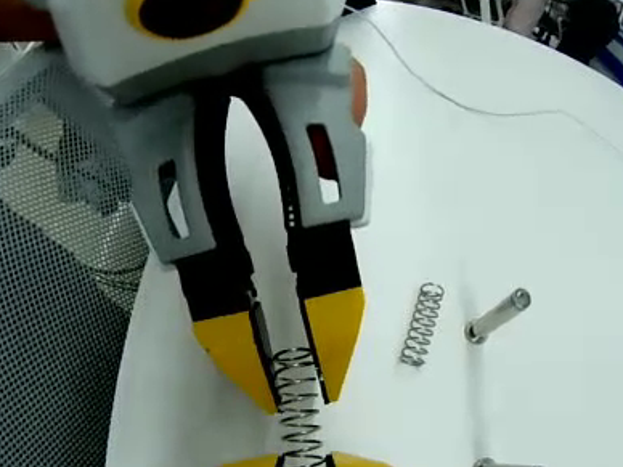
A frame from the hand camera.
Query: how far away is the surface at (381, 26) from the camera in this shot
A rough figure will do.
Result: It's 46 cm away.
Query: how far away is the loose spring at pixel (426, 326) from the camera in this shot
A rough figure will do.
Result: It's 20 cm away.
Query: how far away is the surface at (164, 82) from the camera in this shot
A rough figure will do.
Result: It's 9 cm away.
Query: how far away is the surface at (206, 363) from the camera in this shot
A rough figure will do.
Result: It's 18 cm away.
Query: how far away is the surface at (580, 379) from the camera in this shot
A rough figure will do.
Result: It's 17 cm away.
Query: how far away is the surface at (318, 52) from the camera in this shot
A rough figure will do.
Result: It's 10 cm away.
